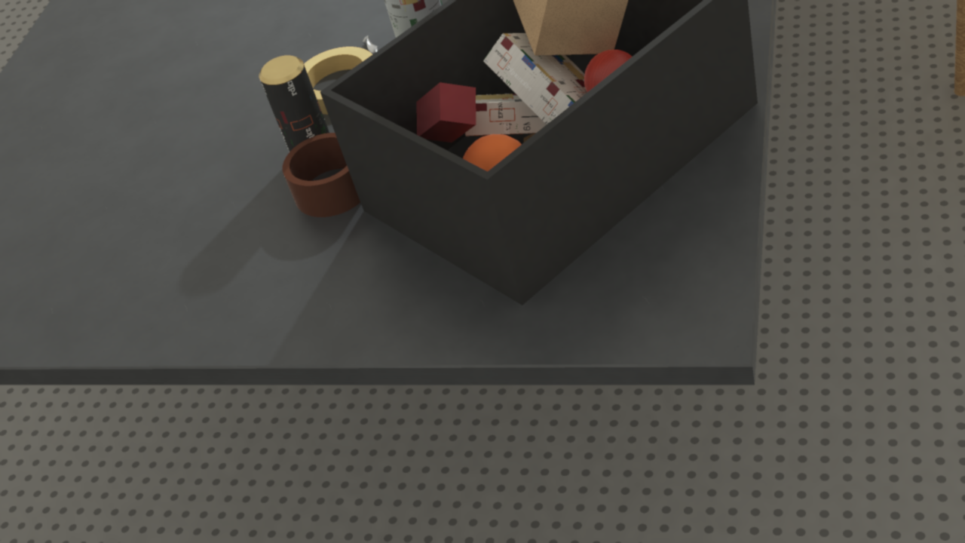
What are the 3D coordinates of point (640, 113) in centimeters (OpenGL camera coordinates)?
(16.1, 16.1, -138.7)

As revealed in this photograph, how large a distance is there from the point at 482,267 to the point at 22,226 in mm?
624

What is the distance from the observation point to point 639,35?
1.600 meters

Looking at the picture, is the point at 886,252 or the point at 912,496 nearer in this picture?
the point at 912,496

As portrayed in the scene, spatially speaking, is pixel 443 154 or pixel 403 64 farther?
pixel 403 64

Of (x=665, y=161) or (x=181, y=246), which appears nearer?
(x=665, y=161)

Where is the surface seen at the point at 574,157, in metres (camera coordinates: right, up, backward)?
(0.090, 0.113, -1.341)

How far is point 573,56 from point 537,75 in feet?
0.769

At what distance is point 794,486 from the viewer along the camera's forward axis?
1.956 meters

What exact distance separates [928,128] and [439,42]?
49.50 inches

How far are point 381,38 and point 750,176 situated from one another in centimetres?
57.9

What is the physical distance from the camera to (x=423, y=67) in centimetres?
150.5

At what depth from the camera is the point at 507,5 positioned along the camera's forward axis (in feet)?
5.107

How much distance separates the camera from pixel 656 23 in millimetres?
1562

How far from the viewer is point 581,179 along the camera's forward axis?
136.4 centimetres

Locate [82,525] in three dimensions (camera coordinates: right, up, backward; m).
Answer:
(-0.646, -0.410, -2.196)

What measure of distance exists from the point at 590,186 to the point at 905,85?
136.3 centimetres

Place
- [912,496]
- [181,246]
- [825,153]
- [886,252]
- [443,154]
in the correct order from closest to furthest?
[443,154] → [181,246] → [912,496] → [886,252] → [825,153]

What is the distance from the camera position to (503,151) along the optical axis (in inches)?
56.78

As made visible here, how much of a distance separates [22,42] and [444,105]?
851 millimetres

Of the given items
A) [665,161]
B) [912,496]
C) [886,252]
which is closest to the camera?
[665,161]

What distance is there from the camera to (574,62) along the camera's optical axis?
5.428 ft

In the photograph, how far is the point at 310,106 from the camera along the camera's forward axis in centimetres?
156.4
